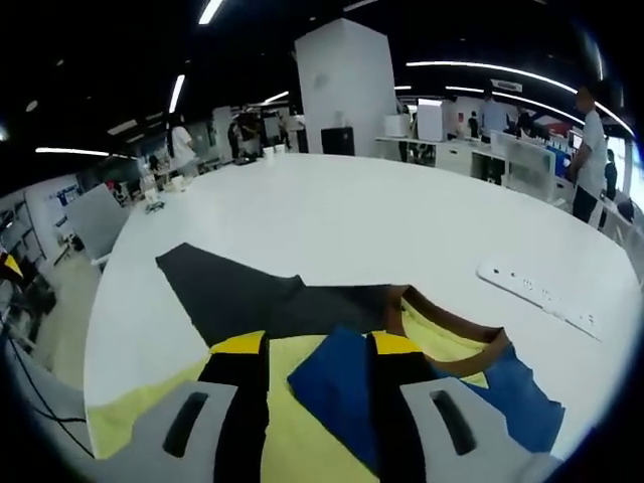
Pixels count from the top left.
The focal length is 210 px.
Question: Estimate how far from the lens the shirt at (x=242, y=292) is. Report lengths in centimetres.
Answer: I'd say 27.0 cm.

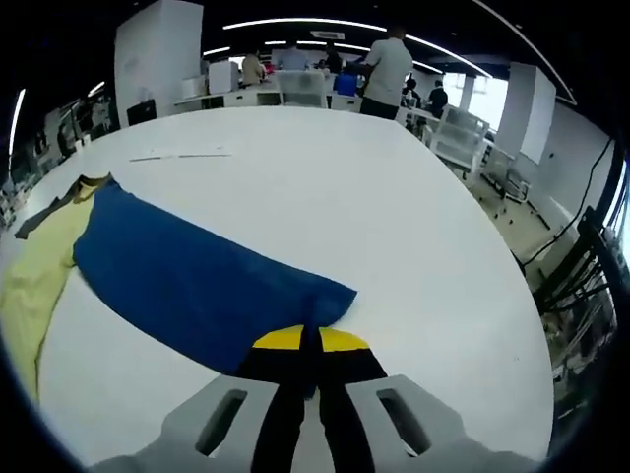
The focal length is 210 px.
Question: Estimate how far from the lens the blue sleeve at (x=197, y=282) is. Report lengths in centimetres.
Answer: I'd say 13.4 cm.

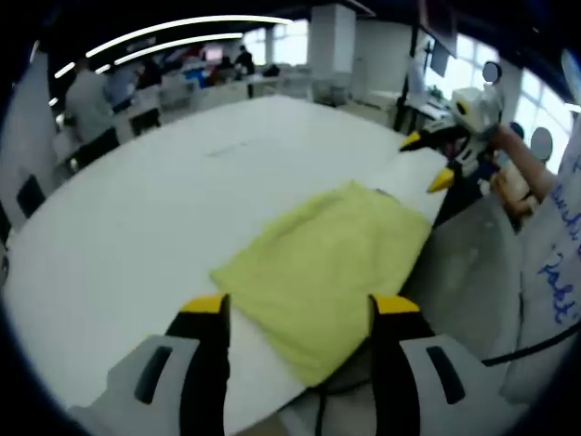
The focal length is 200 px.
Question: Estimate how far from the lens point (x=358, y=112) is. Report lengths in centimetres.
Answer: I'd say 347.4 cm.

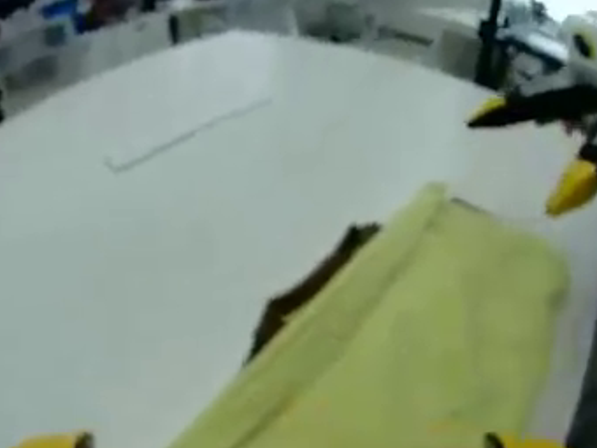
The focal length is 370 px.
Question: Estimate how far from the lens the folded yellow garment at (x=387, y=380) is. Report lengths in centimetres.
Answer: I'd say 23.3 cm.

